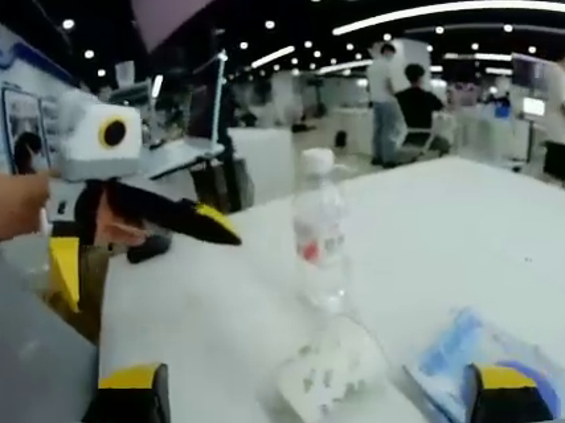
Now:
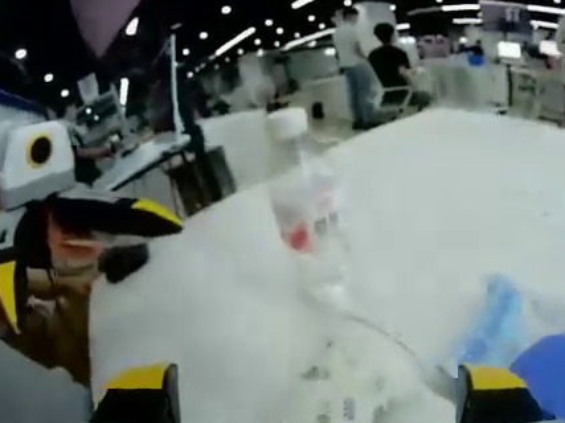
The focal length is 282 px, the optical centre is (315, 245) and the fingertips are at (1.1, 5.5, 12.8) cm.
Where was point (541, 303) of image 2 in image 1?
[500, 335]
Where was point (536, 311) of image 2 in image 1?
[494, 340]
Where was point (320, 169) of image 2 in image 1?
[336, 198]
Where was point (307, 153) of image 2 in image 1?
[328, 183]
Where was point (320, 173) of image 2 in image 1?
[336, 202]
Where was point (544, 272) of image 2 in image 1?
[510, 313]
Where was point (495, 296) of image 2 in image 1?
[459, 322]
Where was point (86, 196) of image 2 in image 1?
[147, 187]
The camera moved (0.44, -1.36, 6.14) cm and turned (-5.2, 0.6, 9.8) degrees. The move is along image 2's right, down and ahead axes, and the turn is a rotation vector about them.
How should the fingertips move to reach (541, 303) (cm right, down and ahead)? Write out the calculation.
In image 1: (500, 335)
Lens distortion: too large to triangulate
Depth by eye ≈ 17.7 cm
Right of the camera ≈ 19.1 cm
Down from the camera ≈ 4.9 cm
Offset = (right, down, depth) - fingertips = (19.1, 4.9, 17.7) - (1.1, 5.5, 12.8) = (18.0, -0.6, 4.9) cm
Between the fingers? no
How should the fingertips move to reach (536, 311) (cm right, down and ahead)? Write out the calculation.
In image 1: (494, 340)
Lens distortion: too large to triangulate
Depth by eye ≈ 17.5 cm
Right of the camera ≈ 18.3 cm
Down from the camera ≈ 5.4 cm
Offset = (right, down, depth) - fingertips = (18.3, 5.4, 17.5) - (1.1, 5.5, 12.8) = (17.2, -0.1, 4.7) cm
Between the fingers? no
